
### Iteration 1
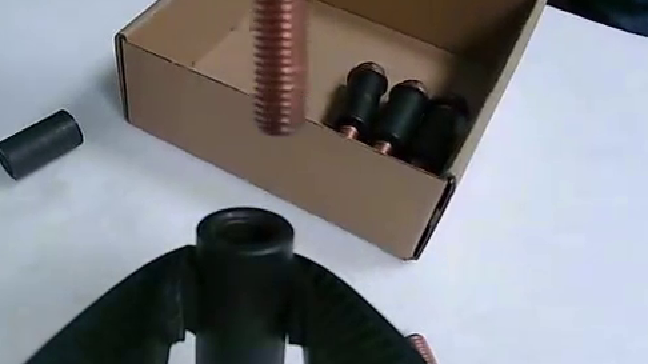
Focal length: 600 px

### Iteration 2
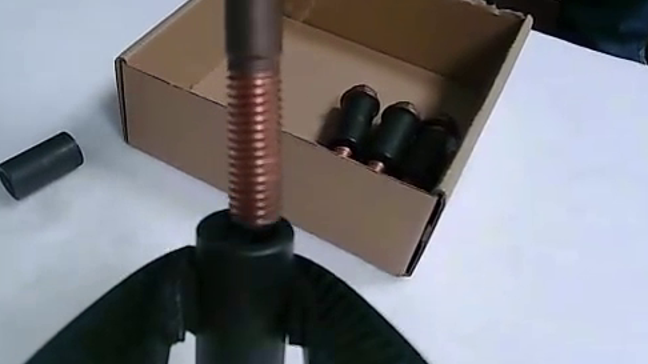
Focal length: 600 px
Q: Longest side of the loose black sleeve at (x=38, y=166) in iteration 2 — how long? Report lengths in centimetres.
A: ~3.6 centimeters
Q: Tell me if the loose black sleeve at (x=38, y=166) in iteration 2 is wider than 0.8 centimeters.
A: yes
